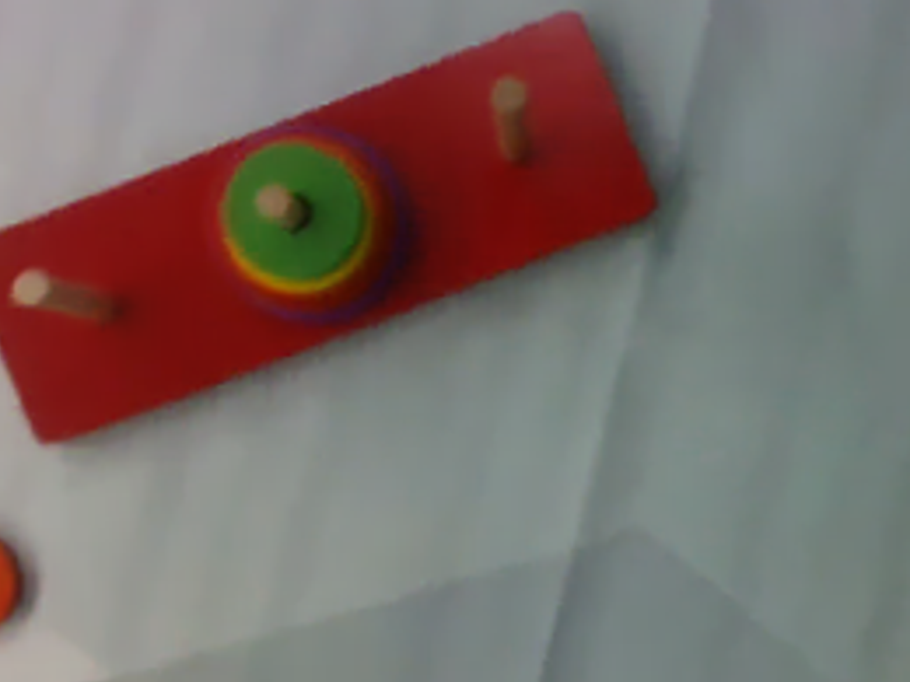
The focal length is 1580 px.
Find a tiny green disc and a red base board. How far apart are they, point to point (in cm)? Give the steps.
Tiny green disc: pixel (299, 257), depth ≈ 38.9 cm
Red base board: pixel (127, 243), depth ≈ 41.9 cm
Offset in the image plane ≈ 5.1 cm
Depth offset = 41.9 − 38.9 = 3.0 cm
Straight-line distance = √(offset in the image plane² + depth offset²) = √(5.1² + 3.0²) = 5.9 cm
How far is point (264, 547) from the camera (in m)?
0.43
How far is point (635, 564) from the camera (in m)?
0.43
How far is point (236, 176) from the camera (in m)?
0.39
